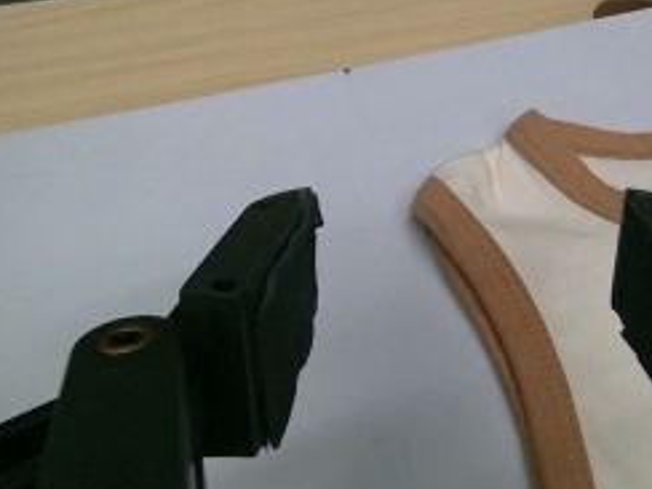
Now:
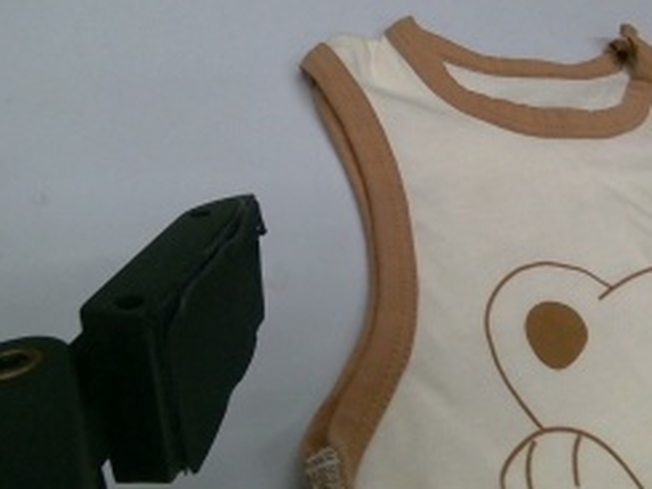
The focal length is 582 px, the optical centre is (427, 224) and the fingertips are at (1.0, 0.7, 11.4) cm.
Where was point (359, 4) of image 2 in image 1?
[468, 104]
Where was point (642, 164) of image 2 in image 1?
out of view
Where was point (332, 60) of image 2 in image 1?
[446, 198]
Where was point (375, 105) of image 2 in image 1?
[506, 248]
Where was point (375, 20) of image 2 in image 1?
[490, 120]
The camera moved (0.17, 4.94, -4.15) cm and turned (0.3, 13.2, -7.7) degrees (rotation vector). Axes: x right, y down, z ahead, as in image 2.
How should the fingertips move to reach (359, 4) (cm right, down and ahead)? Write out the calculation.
Same point in image 1: (468, 104)
Lens distortion: small
Corrected for the turn = (468, 104) rotated by (-0.3, -13.2, 7.7) degrees = (349, 104)
Disparity in y = 104 - 4 = 100 px
Pixels from centre = 104 - 224 = -120 px
Depth = (focal length * move down - pixels from centre * move ahead) / disparity = (582 * 4.94 - (-120) * (-4.15)) / 100 = (2875.08 - 498) / 100 = 2377.08 / 100 = 23.8 cm
Right of the camera = (x - centre x) * depth / focal length = (359 - 427) * 23.8 / 582 = -2.8 cm
Down from the camera = (y - centre y) * depth / focal length = (4 - 224) * 23.8 / 582 = -9.0 cm
Offset = (right, down, depth) - fingertips = (-2.8, -9.0, 23.8) - (1.0, 0.7, 11.4) = (-3.8, -9.7, 12.4) cm
If I closed now, would that point be between the fingertips? no
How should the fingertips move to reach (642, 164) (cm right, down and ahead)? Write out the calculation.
Same point in image 1: out of view, so can't triangulate
Depth by eye ~ 24.7 cm
Right of the camera = (x - centre x) * depth / focal length = (642 - 427) * 24.7 / 582 = 9.1 cm
Down from the camera = (y - centre y) * depth / focal length = (164 - 224) * 24.7 / 582 = -2.5 cm
Offset = (right, down, depth) - fingertips = (9.1, -2.5, 24.7) - (1.0, 0.7, 11.4) = (8.1, -3.2, 13.3) cm
If I closed now, would that point be between the fingertips? no
